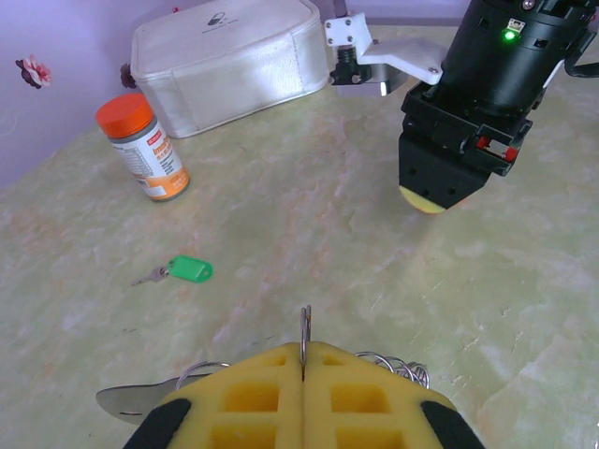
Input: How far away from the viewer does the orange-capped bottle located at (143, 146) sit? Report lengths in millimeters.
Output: 364 mm
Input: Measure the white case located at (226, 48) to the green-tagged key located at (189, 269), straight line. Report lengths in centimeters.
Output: 28.7 cm
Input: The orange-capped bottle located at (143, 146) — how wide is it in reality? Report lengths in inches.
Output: 1.9 in
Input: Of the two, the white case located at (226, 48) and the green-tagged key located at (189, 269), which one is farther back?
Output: The white case
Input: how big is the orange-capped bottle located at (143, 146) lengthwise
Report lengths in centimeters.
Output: 11.4 cm
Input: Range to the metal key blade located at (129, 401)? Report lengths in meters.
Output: 0.268 m
